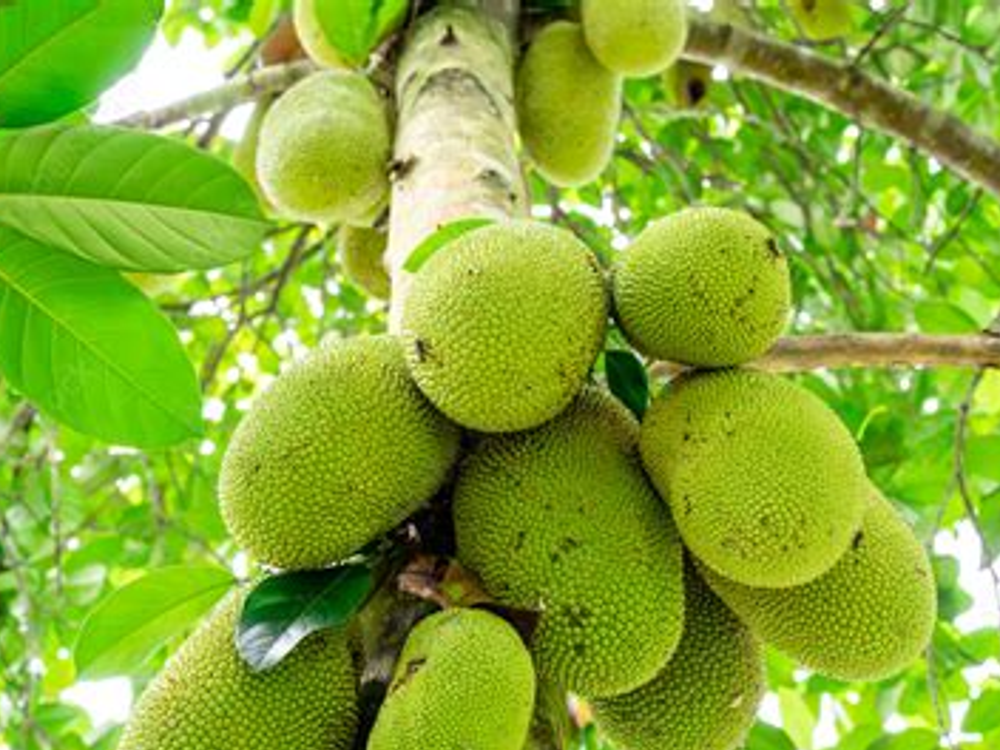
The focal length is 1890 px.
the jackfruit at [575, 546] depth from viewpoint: 1.69 meters
